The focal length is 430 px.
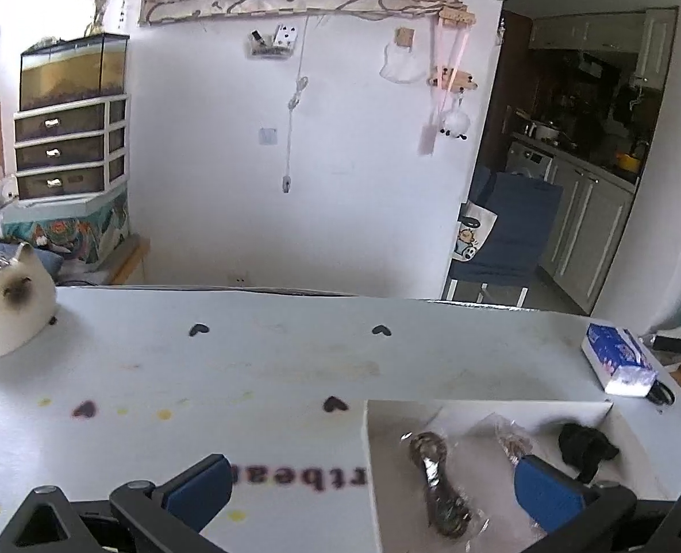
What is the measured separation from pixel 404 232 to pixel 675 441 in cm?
115.9

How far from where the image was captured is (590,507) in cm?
7.1

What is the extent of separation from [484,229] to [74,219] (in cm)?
137.7

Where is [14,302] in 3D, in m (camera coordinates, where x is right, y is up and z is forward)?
(-0.452, -0.010, 0.468)

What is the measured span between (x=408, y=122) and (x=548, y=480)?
1357 mm

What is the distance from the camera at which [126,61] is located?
3.752 ft

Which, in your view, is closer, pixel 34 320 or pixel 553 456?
pixel 553 456

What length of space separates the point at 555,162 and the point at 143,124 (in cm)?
246.5

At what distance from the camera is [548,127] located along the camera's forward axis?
110.94 inches

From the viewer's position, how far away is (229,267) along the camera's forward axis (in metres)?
1.510

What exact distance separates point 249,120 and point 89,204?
0.548 metres

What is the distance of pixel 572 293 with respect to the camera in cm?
236.4

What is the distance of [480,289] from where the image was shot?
2104 mm

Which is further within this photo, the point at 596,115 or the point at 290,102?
the point at 596,115

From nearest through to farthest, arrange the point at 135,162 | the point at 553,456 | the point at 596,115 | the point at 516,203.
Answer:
1. the point at 553,456
2. the point at 135,162
3. the point at 516,203
4. the point at 596,115

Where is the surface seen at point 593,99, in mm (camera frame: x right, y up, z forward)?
(1892, 1494, 2731)

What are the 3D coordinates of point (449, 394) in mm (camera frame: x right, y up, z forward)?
(134, -144, 503)

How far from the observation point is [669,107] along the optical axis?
152.2 cm

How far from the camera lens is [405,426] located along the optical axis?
16.62 inches

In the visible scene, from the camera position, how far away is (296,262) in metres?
1.525

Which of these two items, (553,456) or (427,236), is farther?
(427,236)

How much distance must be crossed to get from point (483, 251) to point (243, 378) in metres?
1.312

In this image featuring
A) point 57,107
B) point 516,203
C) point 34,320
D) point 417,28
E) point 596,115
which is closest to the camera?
point 34,320
